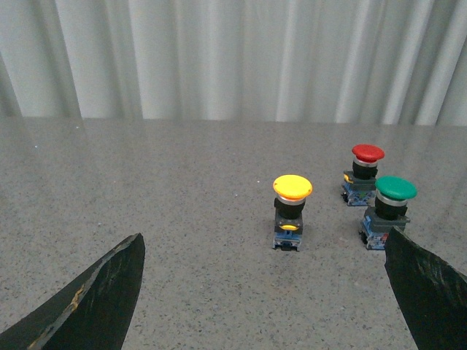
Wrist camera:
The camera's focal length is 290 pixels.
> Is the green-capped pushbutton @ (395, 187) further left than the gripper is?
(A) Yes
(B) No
(B)
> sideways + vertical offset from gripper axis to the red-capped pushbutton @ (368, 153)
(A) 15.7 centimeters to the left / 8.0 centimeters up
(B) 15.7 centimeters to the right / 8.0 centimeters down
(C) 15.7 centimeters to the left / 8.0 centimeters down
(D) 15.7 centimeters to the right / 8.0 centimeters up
(B)
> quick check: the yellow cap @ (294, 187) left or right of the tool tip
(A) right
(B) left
(A)
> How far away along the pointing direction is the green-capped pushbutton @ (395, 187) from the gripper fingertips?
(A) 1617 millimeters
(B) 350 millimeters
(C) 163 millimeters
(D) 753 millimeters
(C)
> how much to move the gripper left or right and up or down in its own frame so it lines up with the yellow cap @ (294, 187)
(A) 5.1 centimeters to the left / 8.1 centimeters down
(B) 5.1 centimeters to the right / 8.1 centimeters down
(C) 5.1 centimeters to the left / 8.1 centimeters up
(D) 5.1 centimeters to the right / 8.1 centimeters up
(B)
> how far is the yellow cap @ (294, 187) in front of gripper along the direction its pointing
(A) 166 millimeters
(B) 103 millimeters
(A)
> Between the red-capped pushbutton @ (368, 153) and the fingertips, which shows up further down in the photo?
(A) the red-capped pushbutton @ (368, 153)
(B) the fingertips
(B)
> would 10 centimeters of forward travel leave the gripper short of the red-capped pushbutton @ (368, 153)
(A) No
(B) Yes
(B)
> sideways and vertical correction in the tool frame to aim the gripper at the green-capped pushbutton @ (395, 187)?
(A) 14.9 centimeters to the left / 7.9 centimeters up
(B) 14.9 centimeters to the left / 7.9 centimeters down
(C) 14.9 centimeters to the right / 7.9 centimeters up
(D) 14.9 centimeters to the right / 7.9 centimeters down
(D)
